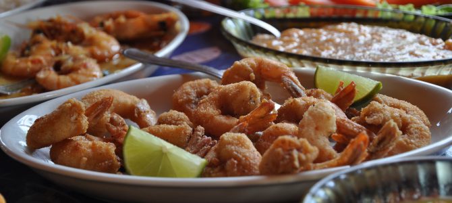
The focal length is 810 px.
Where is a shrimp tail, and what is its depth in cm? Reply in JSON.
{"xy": [349, 153], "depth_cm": 47.5}
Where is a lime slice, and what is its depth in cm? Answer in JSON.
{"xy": [158, 157], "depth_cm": 49.5}
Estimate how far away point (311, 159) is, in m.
0.472
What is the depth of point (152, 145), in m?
0.498
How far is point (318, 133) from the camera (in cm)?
49.8
